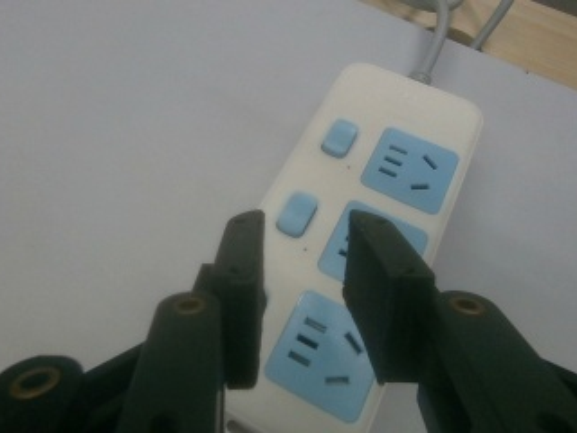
1. Give the depth of the surface at [116, 170] relative to the camera. Measure in mm.
200 millimeters
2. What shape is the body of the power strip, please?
It is a long rectangle with rounded corners.
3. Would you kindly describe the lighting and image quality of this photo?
The photo is rather dim and slightly soft and grainy, but the main objects are still easy to make out.
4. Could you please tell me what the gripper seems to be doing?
The gripper seems to be reaching towards the power strip, perhaps to press a switch or pick it up.
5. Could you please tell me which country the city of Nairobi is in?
Nairobi is in Kenya, where it is the capital city.
6. Determine whether the blue switch @ [294, 215] or the surface at [503, 89] is closer to the camera.
the blue switch @ [294, 215]
